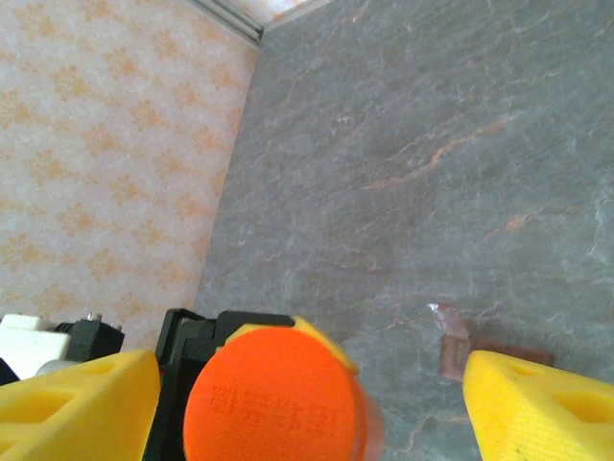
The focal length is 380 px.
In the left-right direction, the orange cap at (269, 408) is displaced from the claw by 1.2 centimetres left.
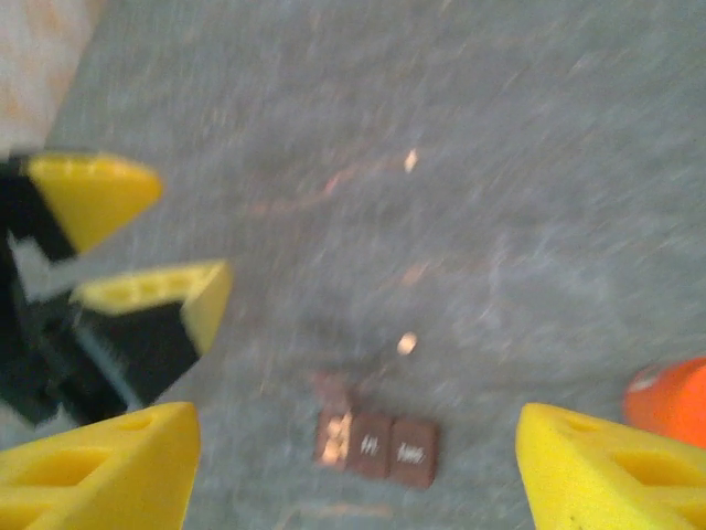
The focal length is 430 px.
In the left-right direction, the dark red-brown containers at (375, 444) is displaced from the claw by 1.2 centimetres right.
